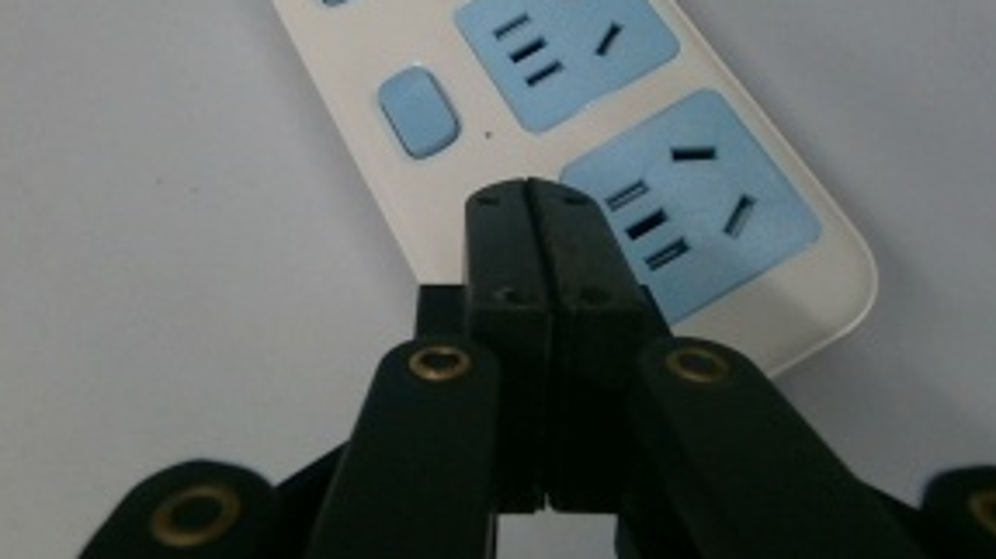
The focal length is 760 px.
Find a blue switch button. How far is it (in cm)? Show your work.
Location: (414, 102)
Edge pixels: (394, 124), (447, 98)
Size in pixels = sqrt((447 - 394)^2 + (124 - 98)^2) = 59 px
Physical size ≈ 1.1 cm
Distance from the camera = focal length * physical size / size in pixels = 760 * 1.1 / 59 = 14.2 cm
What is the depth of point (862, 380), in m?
0.143
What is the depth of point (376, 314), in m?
0.165
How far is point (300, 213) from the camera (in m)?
0.177
